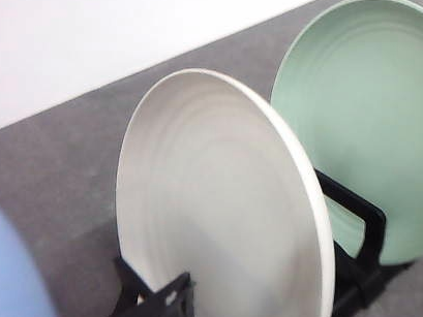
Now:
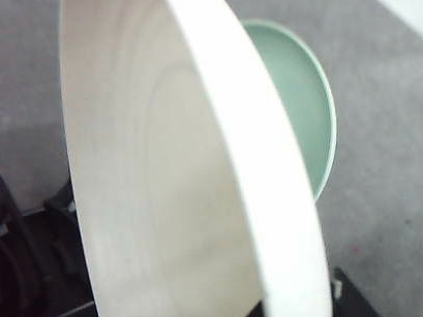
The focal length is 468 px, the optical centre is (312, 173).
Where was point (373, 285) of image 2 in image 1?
out of view
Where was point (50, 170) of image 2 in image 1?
hidden
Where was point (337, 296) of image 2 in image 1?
on the gripper
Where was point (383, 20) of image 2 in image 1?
out of view
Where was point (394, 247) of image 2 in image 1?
out of view
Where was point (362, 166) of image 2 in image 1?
out of view
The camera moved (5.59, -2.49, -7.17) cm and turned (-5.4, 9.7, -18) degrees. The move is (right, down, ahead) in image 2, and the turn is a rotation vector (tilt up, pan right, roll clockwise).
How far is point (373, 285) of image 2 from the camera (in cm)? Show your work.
In image 1: out of view, so can't triangulate
Estimated depth ≈ 49.3 cm
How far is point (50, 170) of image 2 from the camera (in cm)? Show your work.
In image 1: hidden, so can't triangulate
Estimated depth ≈ 46.2 cm
